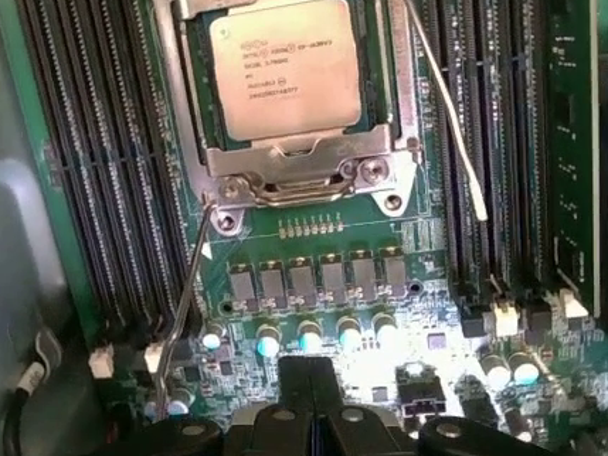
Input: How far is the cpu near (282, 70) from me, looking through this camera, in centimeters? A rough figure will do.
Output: It's 17 cm away.
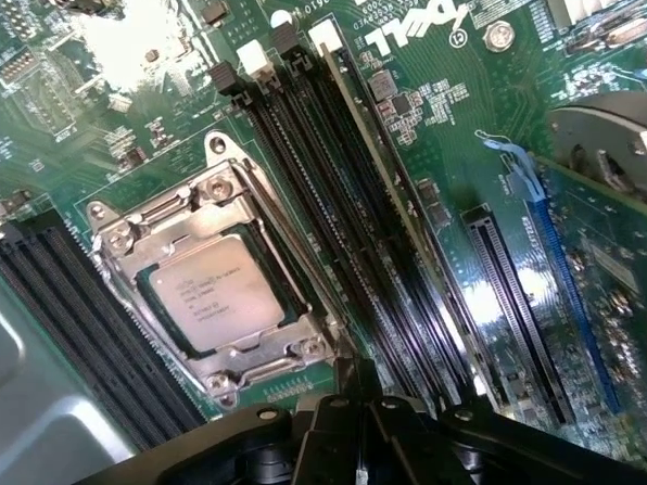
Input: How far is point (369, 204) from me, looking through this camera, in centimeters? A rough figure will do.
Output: It's 14 cm away.
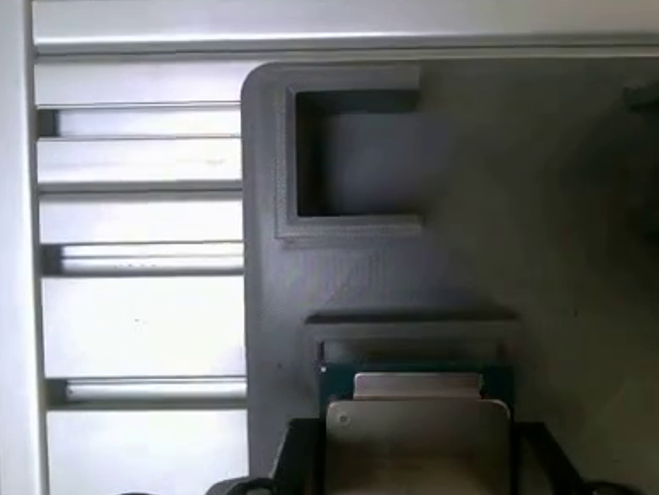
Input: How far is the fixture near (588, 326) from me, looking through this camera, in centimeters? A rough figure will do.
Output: It's 18 cm away.
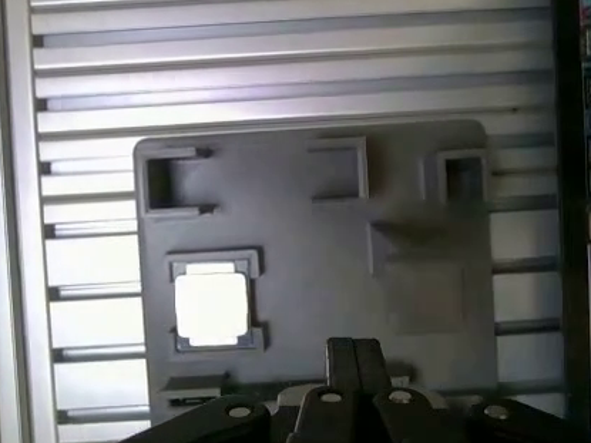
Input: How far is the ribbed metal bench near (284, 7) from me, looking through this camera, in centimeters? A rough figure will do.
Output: It's 34 cm away.
